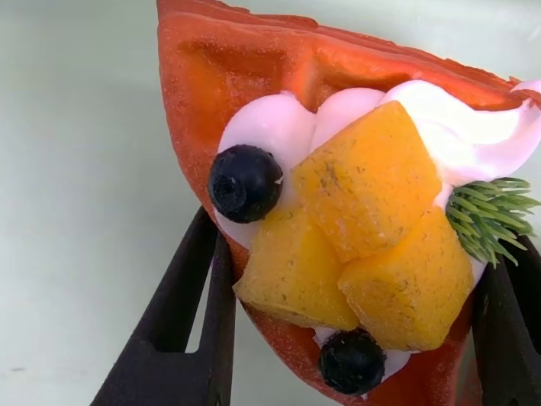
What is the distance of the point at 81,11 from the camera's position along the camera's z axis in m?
0.204

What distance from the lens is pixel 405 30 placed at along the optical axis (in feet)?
0.612

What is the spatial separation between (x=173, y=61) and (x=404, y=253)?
0.221 feet

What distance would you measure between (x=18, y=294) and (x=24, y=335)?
17mm

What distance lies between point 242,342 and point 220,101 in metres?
0.112

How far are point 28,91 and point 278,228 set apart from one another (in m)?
0.156

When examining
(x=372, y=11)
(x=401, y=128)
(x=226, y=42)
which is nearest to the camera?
(x=401, y=128)

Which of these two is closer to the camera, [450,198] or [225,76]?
[450,198]

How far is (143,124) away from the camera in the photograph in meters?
0.201

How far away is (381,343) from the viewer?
9.4cm

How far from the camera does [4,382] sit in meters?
0.209

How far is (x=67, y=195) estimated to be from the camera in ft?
0.672

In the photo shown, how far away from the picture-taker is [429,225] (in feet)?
0.292

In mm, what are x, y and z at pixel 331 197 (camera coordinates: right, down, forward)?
(11, -1, 86)

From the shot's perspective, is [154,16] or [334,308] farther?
[154,16]

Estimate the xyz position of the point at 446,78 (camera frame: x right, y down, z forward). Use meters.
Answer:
(0.035, -0.025, 0.098)

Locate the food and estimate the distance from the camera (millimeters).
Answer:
(344,233), 88 millimeters

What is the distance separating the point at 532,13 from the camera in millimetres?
180
